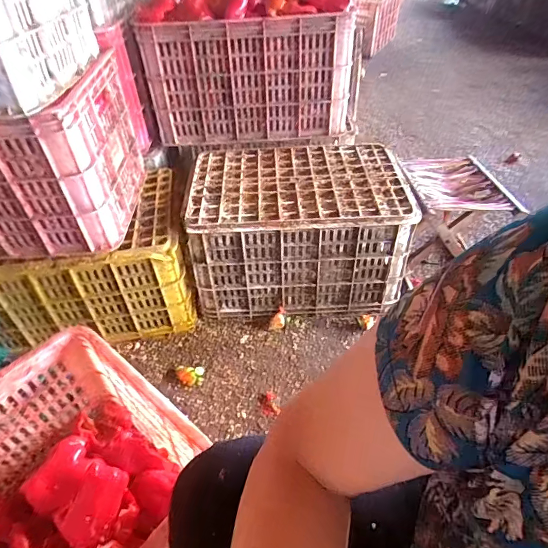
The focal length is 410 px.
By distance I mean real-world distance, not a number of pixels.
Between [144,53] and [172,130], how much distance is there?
19.2 centimetres

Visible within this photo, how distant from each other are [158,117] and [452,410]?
106.3cm

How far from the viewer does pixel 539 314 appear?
172 mm

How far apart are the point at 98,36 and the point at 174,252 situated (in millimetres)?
483

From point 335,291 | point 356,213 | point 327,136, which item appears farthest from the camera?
point 327,136

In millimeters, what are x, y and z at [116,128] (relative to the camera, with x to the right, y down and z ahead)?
(-331, -306, 863)

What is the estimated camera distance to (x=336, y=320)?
3.386 feet

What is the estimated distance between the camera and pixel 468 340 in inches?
7.72

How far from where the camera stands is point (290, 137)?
1125 millimetres

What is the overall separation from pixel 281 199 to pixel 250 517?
726 millimetres

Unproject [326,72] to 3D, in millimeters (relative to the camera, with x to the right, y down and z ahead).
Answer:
(130, -500, 1021)

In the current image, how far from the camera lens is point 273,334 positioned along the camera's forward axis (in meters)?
1.013

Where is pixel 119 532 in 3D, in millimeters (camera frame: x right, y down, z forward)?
(-219, 367, 583)

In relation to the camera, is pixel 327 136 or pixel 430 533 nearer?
pixel 430 533

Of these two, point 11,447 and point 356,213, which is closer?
point 11,447

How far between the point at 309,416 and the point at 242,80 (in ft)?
3.077

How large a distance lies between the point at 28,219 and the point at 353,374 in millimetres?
730

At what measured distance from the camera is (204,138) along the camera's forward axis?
1115 millimetres

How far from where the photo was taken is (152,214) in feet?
3.073

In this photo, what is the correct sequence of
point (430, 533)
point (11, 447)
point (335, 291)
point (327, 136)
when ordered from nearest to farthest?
point (430, 533) < point (11, 447) < point (335, 291) < point (327, 136)

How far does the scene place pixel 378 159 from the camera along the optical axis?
1024 mm

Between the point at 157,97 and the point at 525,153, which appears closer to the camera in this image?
the point at 157,97

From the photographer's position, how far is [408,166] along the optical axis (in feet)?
3.559
